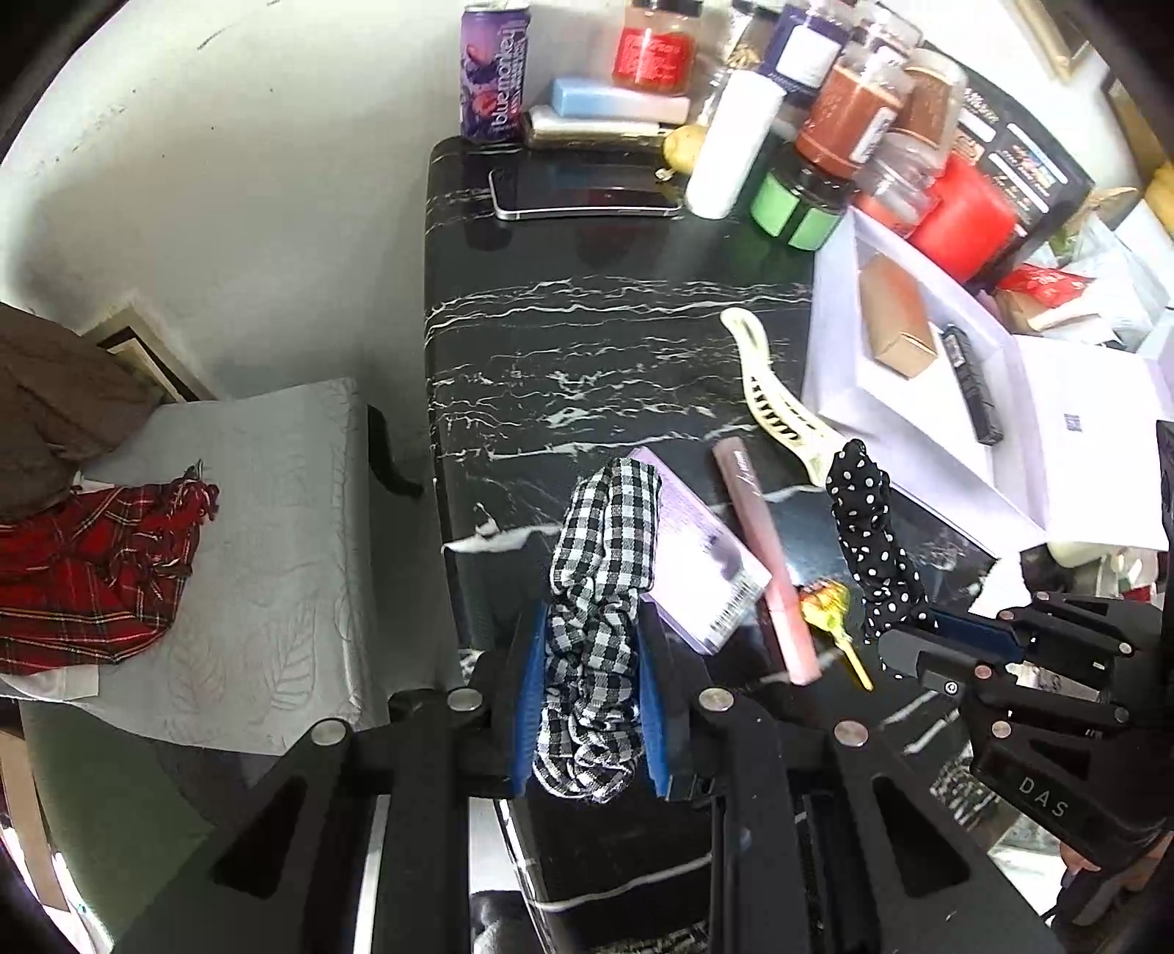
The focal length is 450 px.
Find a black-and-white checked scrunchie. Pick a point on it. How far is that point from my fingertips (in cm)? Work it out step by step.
Where the fingertips would meet: pixel (584, 613), depth ~ 13.1 cm
Black-and-white checked scrunchie: pixel (588, 750), depth ~ 9.8 cm
Ahead = object depth - fingertip depth = 9.8 - 13.1 = -3.3 cm
Right of the fingertips ~ 0.1 cm
Down from the fingertips ~ 2.7 cm
Total distance = sqrt(ahead**2 + right**2 + down**2) = sqrt((-3.3)**2 + 0.1**2 + 2.7**2) = 4.3 cm
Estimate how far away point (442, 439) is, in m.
0.22
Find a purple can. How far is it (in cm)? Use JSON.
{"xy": [483, 120], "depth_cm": 28.2}
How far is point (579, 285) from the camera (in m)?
0.26
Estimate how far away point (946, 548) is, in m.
0.24
